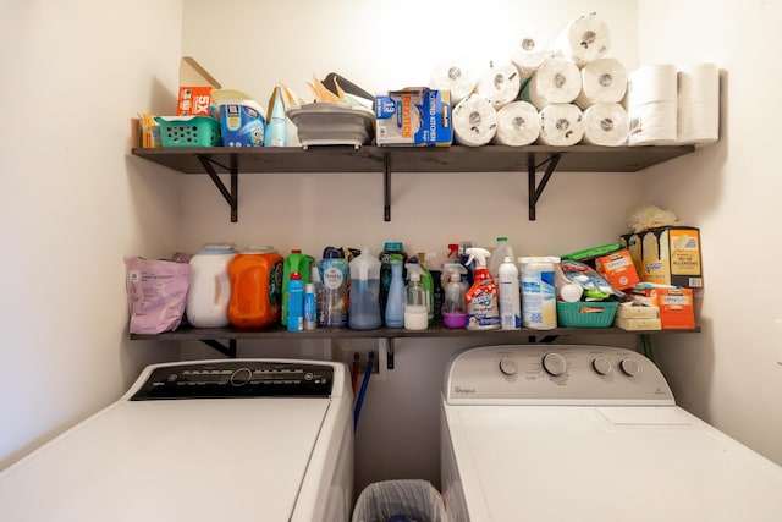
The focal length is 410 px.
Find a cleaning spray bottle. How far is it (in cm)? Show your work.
Position in the image: (482, 294)
Endpoints: (478, 248), (484, 329)
Size in the image = sqrt((484 - 478)**2 + (329 - 248)**2) = 81 px
Real size ~ 27.4 cm
Depth = focal length * real size / size in the image = 410 * 27.4 / 81 = 138.7 cm
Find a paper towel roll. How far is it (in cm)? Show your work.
Position in the image: (698, 104)
Endpoints: (697, 143), (700, 64)
Size in the image = sqrt((700 - 697)**2 + (143 - 64)**2) = 79 px
Real size ~ 25.7 cm
Depth = focal length * real size / size in the image = 410 * 25.7 / 79 = 133.4 cm
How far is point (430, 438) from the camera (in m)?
1.685
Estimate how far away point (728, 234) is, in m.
1.310
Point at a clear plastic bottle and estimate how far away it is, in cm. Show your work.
Position in the image: (364, 292)
Endpoints: (364, 329), (365, 247)
Size in the image = sqrt((365 - 364)**2 + (329 - 247)**2) = 82 px
Real size ~ 29.3 cm
Depth = focal length * real size / size in the image = 410 * 29.3 / 82 = 146.5 cm
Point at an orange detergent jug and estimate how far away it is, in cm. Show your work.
Position in the image: (255, 287)
Endpoints: (252, 327), (259, 247)
Size in the image = sqrt((259 - 252)**2 + (327 - 247)**2) = 80 px
Real size ~ 28.2 cm
Depth = focal length * real size / size in the image = 410 * 28.2 / 80 = 144.5 cm
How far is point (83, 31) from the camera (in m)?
1.232
